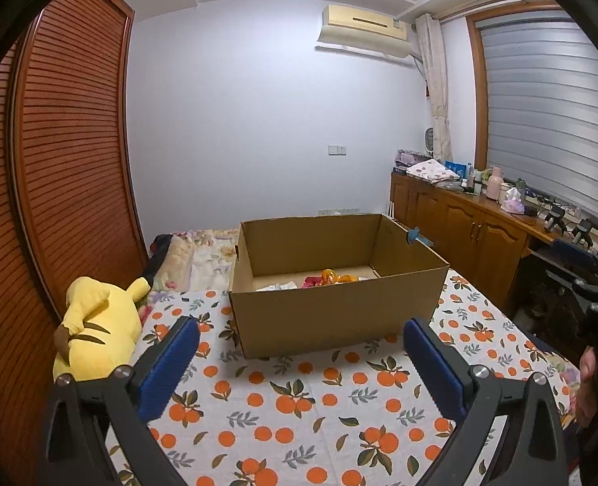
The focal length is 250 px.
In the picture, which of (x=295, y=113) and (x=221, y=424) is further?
(x=295, y=113)

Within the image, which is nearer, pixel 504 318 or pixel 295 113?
pixel 504 318

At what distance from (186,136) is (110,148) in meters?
1.113

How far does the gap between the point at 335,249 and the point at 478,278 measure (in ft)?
4.490

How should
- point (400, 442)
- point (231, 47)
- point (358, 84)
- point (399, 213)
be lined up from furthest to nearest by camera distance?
1. point (399, 213)
2. point (358, 84)
3. point (231, 47)
4. point (400, 442)

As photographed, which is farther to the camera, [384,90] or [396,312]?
[384,90]

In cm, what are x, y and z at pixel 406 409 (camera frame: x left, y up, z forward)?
(-13.0, -20.1, 22.7)

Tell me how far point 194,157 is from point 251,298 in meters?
1.977

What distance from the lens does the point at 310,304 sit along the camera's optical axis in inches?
11.11

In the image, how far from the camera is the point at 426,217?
5.967 feet

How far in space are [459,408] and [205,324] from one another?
39.4 cm

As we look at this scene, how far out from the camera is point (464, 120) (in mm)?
1551

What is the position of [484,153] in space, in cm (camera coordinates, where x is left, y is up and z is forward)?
(-150.0, 73.9, 147.2)

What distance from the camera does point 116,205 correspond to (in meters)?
0.875

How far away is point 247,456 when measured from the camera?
0.182m

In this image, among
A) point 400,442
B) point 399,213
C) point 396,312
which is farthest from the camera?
point 399,213

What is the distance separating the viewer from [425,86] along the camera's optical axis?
1.907 m

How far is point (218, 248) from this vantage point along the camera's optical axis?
1244 millimetres

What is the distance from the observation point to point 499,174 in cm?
124.4

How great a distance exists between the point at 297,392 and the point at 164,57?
2419mm

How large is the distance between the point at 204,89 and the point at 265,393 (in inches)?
84.35

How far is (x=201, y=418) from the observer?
8.65 inches

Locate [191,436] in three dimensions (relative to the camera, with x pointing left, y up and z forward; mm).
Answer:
(124, -219, 195)
